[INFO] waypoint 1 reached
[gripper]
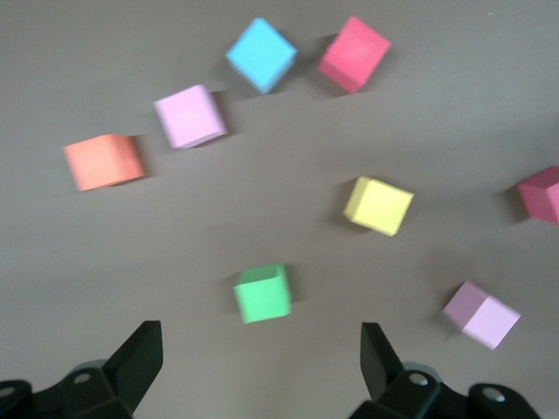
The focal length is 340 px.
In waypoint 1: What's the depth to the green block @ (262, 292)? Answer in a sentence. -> Seen from the camera, the green block @ (262, 292) lies at a depth of 48.2cm.
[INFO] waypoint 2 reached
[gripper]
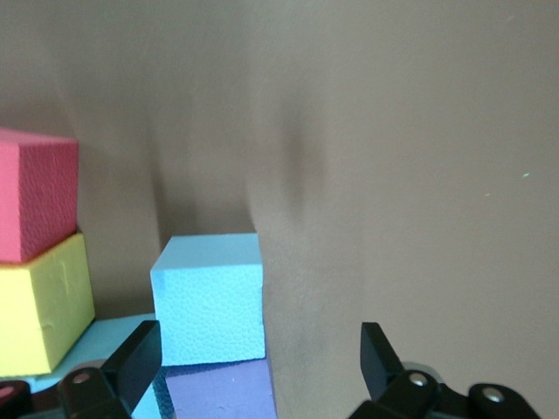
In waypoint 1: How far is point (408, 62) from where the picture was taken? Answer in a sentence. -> Point (408, 62) has a depth from the camera of 48.2cm.
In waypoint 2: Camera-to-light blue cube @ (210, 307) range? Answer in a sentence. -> From the lens, the light blue cube @ (210, 307) is about 17.6cm away.
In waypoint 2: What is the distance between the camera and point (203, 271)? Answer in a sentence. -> The distance from the camera to point (203, 271) comes out to 17.3cm.
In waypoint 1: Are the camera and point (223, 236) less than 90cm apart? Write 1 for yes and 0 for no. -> 1
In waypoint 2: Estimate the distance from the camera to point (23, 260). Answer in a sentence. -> Relative to the camera, point (23, 260) sits at a depth of 17.1cm.
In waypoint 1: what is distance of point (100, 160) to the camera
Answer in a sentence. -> Relative to the camera, point (100, 160) sits at a depth of 44.5cm.
